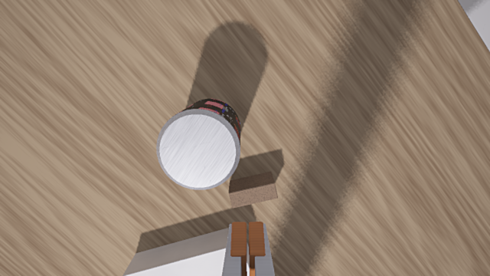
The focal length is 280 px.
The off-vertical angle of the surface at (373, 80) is 90 deg.
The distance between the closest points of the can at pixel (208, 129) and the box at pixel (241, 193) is 3.6 cm.
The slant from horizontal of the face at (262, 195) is 0 deg.
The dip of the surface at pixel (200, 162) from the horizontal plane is 0 deg.
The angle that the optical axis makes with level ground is 77 deg.
